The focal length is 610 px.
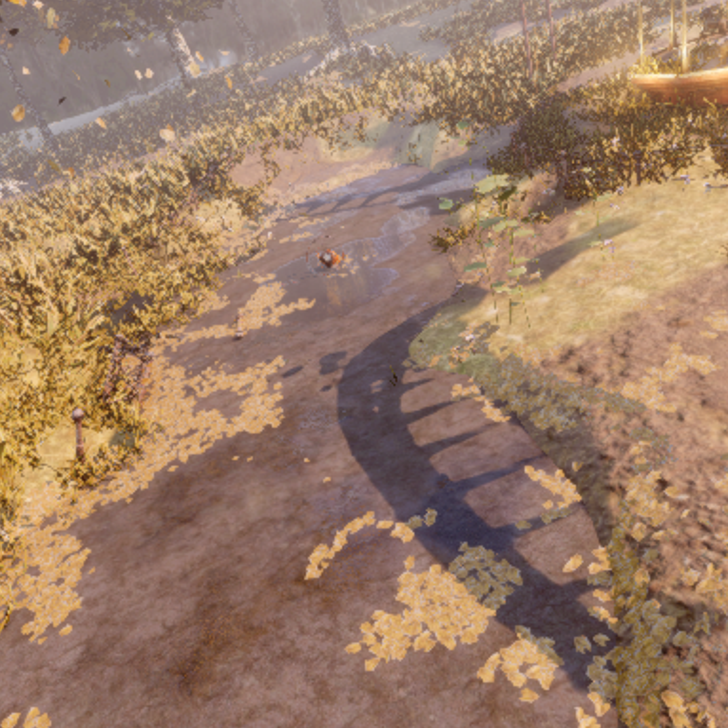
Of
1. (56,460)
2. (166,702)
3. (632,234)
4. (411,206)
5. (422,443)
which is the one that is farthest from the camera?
(411,206)

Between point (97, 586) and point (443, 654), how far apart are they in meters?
4.59

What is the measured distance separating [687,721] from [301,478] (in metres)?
5.29

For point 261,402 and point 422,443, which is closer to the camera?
point 422,443

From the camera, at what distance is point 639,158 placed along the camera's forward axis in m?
12.6

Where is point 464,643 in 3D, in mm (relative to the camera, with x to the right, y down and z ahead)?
(920, 2564, 5573)

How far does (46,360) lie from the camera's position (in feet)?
40.4

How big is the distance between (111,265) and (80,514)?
12.2 meters

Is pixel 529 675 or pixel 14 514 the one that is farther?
pixel 14 514

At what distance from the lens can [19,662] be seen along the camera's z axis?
22.5 ft

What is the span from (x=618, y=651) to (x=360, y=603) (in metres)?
2.48

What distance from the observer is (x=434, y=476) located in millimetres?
7707

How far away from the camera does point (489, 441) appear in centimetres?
800

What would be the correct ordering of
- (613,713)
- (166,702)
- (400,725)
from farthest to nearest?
(166,702) > (400,725) > (613,713)

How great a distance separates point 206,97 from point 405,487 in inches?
2336

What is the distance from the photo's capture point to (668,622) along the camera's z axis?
16.2 feet

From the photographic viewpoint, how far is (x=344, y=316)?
42.5ft

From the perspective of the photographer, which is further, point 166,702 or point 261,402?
point 261,402

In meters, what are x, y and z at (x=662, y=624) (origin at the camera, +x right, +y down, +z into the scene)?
(2.42, 2.12, 4.96)

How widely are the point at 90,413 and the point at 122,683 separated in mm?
6265

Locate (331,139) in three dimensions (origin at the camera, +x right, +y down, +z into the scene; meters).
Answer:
(-1.52, -10.37, 28.18)

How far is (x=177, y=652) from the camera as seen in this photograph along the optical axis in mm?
6364

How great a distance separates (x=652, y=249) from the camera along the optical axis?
10457 mm
